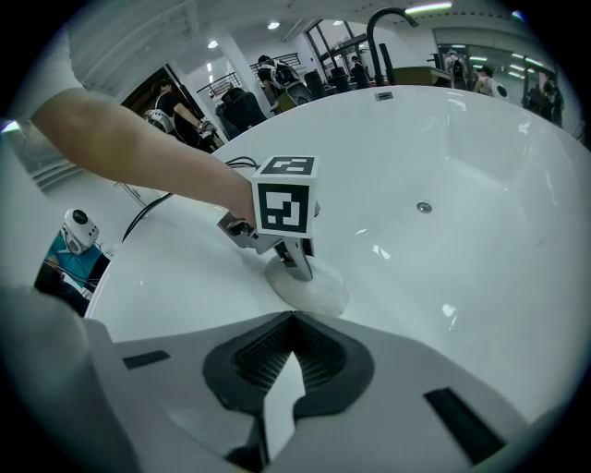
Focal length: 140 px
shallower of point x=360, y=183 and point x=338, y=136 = point x=338, y=136
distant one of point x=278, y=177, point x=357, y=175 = point x=357, y=175
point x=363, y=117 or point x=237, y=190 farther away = point x=363, y=117
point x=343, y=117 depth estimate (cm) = 30
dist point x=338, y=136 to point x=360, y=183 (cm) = 17
